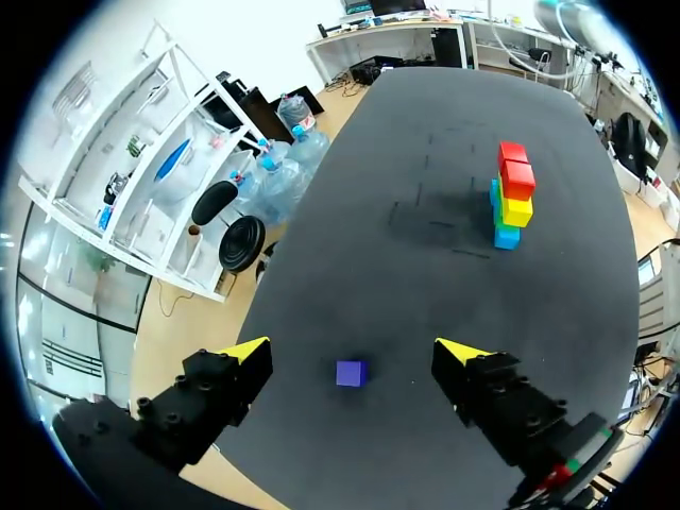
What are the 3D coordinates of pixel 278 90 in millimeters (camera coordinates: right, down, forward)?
(-727, -1710, 1705)

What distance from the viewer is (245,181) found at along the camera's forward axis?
1.171m

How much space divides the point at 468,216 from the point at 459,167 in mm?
101

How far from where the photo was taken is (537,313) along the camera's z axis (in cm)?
20.5

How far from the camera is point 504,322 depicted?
22.1cm

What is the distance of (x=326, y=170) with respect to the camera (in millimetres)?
423

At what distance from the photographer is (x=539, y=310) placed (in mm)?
206

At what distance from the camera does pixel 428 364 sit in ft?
0.776

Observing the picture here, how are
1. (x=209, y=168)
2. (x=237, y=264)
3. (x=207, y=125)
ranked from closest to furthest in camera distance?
(x=237, y=264) → (x=209, y=168) → (x=207, y=125)

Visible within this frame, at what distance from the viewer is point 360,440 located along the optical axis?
0.220m

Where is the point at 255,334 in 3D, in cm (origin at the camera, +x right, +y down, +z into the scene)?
(-15.7, 12.3, 33.2)

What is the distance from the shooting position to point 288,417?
261 mm

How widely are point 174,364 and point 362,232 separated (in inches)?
85.41

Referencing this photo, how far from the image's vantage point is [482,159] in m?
0.314

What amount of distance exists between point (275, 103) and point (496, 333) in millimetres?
2276

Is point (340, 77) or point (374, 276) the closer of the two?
point (374, 276)

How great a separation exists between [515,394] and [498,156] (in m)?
0.246

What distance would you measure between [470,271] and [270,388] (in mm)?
334

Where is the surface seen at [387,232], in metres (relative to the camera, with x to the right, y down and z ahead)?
(0.054, -0.040, 0.325)

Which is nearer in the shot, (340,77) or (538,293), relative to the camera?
(538,293)

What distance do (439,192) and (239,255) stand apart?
0.969 m

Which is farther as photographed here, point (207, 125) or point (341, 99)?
point (341, 99)

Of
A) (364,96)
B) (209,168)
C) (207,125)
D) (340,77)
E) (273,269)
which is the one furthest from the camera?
(340,77)
